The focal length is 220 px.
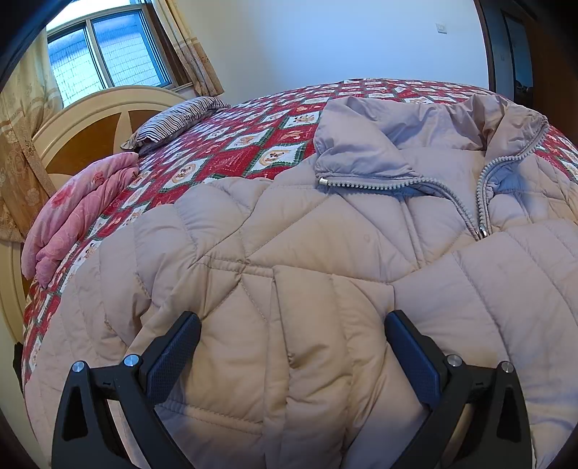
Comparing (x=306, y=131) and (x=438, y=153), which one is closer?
(x=438, y=153)

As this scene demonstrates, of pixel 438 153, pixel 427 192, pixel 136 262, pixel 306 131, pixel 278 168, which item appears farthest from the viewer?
pixel 306 131

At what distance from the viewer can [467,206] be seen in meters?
0.124

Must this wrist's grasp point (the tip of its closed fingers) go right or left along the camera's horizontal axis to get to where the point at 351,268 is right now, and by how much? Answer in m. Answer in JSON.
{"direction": "right", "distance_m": 0.033}

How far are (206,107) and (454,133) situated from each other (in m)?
1.299

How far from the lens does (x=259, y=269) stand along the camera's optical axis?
0.118 m

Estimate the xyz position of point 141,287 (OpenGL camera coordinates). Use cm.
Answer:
(-9.2, -2.4, -11.3)

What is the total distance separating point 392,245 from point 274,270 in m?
0.071

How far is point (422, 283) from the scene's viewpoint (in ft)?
0.328

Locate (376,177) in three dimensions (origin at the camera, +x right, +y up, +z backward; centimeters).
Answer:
(6.3, 5.2, -15.0)

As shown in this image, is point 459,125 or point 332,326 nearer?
point 332,326

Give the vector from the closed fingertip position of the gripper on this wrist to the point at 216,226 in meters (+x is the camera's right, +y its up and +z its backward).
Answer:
(-0.048, 0.049, -0.008)

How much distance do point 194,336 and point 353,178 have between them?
0.471 ft

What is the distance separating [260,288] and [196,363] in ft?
0.164

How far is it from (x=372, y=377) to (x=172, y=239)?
134 mm

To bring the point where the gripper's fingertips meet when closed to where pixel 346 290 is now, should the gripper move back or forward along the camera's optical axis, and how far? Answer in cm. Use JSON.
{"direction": "back", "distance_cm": 3.0}

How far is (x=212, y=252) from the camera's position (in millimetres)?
123

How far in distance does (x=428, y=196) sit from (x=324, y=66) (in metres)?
1.954

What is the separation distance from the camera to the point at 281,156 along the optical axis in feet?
1.026

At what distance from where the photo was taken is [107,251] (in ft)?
0.460

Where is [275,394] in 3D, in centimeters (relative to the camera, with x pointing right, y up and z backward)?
(-0.6, -5.6, -7.3)

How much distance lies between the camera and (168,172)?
1.439 feet

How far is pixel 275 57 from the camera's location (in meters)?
1.384

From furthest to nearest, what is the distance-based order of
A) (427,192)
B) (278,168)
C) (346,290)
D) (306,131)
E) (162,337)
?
(306,131) > (278,168) > (427,192) > (346,290) > (162,337)

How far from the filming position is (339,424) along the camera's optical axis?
6.2 centimetres

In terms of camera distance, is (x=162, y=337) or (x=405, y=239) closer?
(x=162, y=337)

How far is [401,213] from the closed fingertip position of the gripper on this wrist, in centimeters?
9.6
